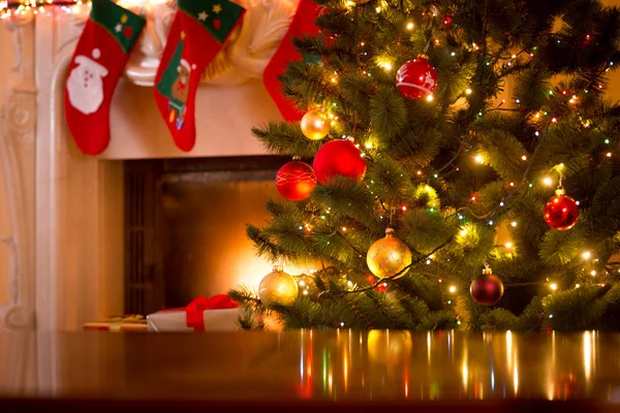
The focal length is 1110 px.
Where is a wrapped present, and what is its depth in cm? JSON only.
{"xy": [197, 316], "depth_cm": 258.7}
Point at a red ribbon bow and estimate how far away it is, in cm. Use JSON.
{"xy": [202, 307], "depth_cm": 265.8}
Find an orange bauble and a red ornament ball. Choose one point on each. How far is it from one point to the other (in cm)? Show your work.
Orange bauble: at (296, 181), depth ~ 220.2 cm
Red ornament ball: at (339, 161), depth ~ 203.8 cm
Offset in the image plane ~ 8.8 cm
Depth offset = 220.2 - 203.8 = 16.4 cm
Straight-line distance = sqrt(offset in the image plane**2 + depth offset**2) = sqrt(8.8**2 + 16.4**2) = 18.6 cm
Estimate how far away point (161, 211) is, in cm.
372.6
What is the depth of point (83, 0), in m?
3.527
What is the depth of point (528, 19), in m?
2.095
